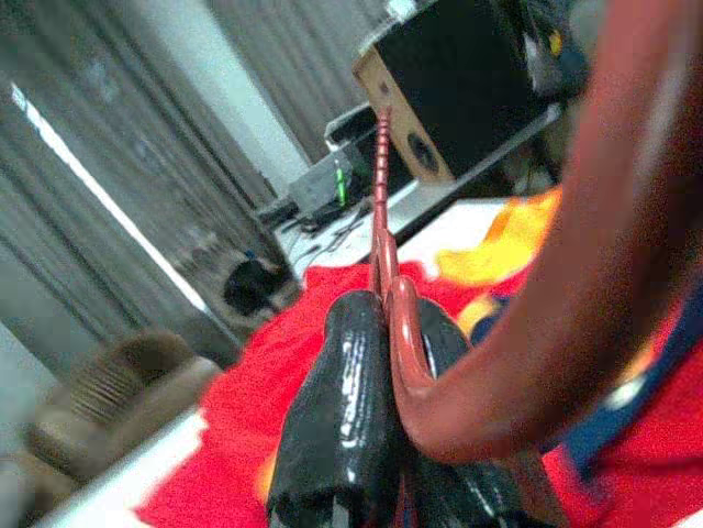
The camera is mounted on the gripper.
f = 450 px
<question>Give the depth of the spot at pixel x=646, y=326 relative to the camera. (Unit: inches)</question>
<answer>2 in from the camera.</answer>
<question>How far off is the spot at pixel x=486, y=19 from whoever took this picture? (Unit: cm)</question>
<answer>The camera is 96 cm from the spot at pixel x=486, y=19.</answer>
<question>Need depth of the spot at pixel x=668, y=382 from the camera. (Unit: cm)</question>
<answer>It's roughly 21 cm from the lens.</answer>
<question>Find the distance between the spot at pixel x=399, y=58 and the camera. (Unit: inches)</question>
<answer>Around 37 in.</answer>
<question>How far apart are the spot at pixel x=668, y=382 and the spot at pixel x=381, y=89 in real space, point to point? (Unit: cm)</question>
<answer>I get 95 cm.</answer>
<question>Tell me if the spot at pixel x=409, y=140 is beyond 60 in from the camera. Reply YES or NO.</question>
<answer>NO</answer>
